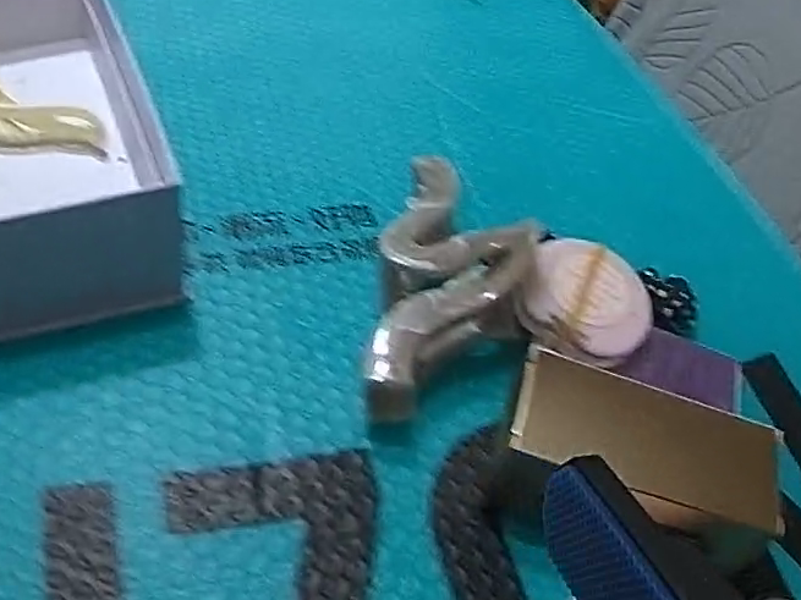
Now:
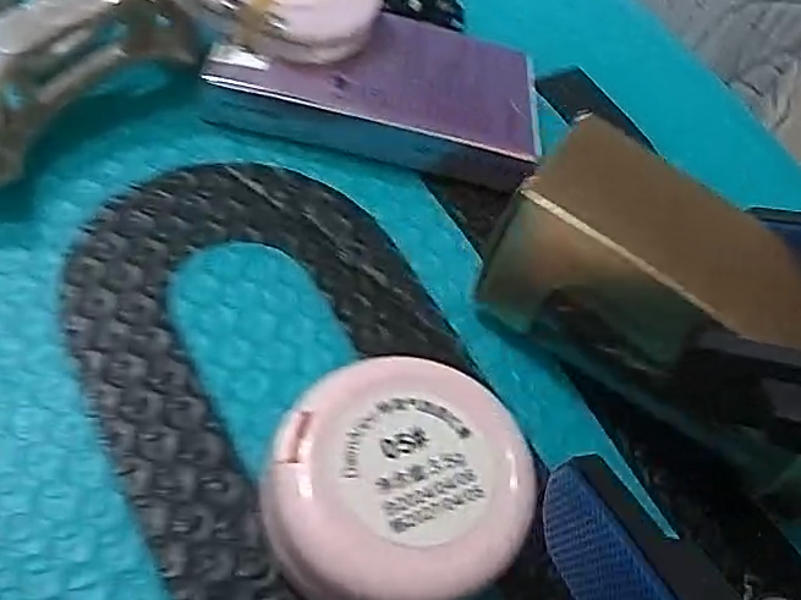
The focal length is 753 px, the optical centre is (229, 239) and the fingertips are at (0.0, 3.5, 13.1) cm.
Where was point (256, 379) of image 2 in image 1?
[549, 572]
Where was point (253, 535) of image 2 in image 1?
out of view
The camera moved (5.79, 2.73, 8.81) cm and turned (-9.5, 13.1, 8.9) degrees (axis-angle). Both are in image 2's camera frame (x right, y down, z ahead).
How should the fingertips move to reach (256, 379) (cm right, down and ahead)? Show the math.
Same point in image 1: (549, 572)
Lens distortion: too large to triangulate
Estimated depth ~ 15.5 cm
Right of the camera = (x - centre x) * depth / focal length = (256 - 229) * 15.5 / 753 = 0.6 cm
Down from the camera = (y - centre y) * depth / focal length = (379 - 239) * 15.5 / 753 = 2.9 cm
From the fingertips = (right, down, depth) - fingertips = (0.6, 2.9, 15.5) - (0.0, 3.5, 13.1) = (0.6, -0.6, 2.4) cm
Between the fingers? no
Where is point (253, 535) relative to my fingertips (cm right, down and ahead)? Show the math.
Same point in image 1: out of view, so can't triangulate
Estimated depth ~ 13.4 cm
Right of the camera ~ 0.5 cm
Down from the camera ~ 5.6 cm
From the fingertips = (right, down, depth) - fingertips = (0.5, 5.6, 13.4) - (0.0, 3.5, 13.1) = (0.5, 2.1, 0.3) cm
Between the fingers? no
